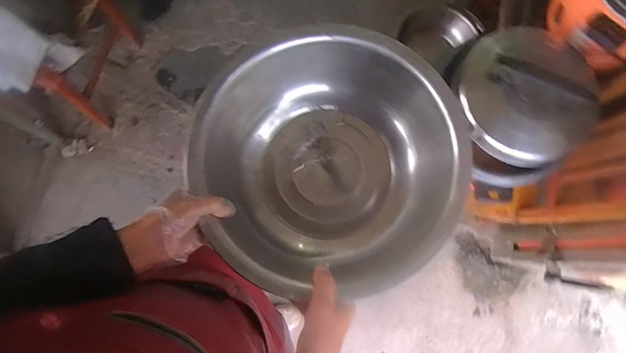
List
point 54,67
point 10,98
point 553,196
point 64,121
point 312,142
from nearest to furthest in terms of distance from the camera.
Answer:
point 312,142 → point 553,196 → point 54,67 → point 10,98 → point 64,121

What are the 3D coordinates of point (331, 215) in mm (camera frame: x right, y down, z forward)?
(31, 65, 583)

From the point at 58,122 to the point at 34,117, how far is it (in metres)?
0.08

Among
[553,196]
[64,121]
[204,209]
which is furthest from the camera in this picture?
[64,121]

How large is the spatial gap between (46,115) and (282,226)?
128.7cm

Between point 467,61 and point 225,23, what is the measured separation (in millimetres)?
1098

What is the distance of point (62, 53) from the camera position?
1063 millimetres

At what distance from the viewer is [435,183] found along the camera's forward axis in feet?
1.66

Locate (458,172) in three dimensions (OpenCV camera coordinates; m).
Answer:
(0.200, -0.005, 0.480)

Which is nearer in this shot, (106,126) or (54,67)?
(54,67)

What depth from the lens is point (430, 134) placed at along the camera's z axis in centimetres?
51.7

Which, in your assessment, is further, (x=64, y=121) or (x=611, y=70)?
(x=64, y=121)

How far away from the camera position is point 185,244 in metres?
0.46

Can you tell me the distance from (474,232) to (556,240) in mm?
456

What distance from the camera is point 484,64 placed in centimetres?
77.5

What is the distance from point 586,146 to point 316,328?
2.540 feet

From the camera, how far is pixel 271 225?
0.56 m

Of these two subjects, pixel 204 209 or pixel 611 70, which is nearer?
pixel 204 209

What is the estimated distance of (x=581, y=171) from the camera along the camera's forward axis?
2.705 feet

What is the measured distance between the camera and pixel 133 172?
145.3 centimetres

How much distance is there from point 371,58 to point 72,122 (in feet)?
4.43

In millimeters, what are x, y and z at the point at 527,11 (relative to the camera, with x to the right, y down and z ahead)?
(651, -500, 1058)

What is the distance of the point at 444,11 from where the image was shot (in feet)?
4.00
